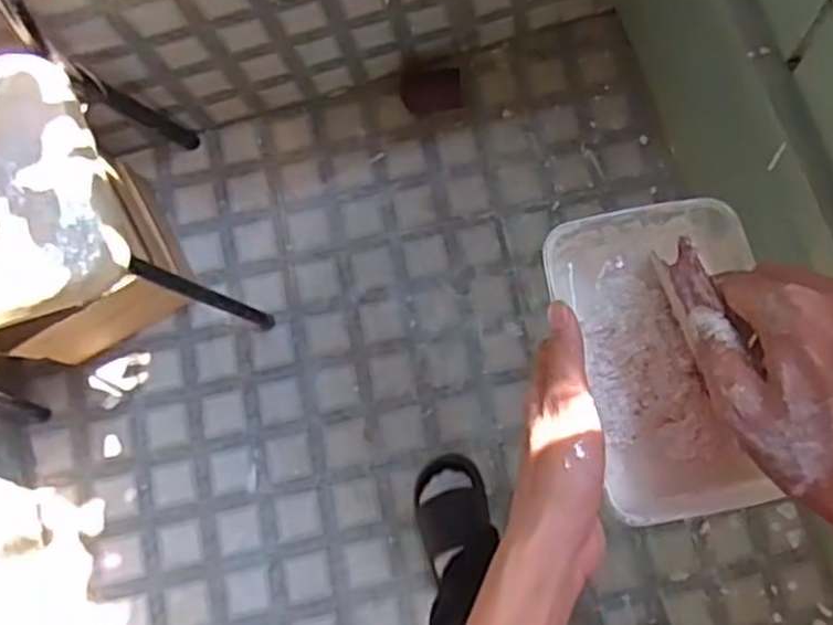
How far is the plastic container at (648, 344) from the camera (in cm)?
45.5
